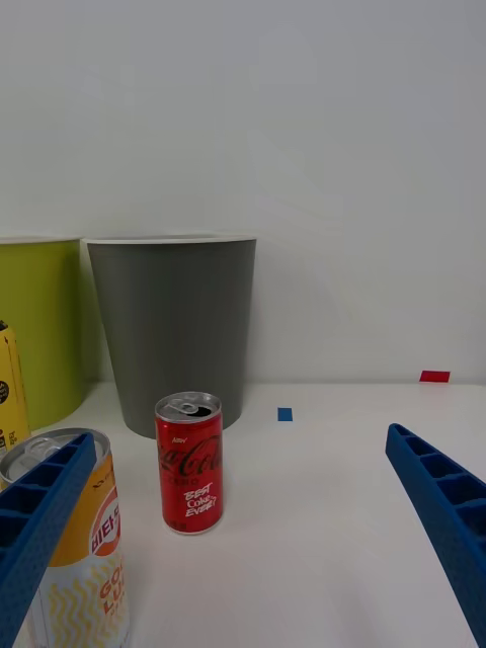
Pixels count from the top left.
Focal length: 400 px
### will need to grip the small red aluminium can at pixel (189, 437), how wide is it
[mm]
49 mm

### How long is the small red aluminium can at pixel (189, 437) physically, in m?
0.113 m

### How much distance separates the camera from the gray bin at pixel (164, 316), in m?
0.415 m

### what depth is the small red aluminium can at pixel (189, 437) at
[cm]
29.9 cm

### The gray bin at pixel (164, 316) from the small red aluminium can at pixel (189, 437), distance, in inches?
6.1 in

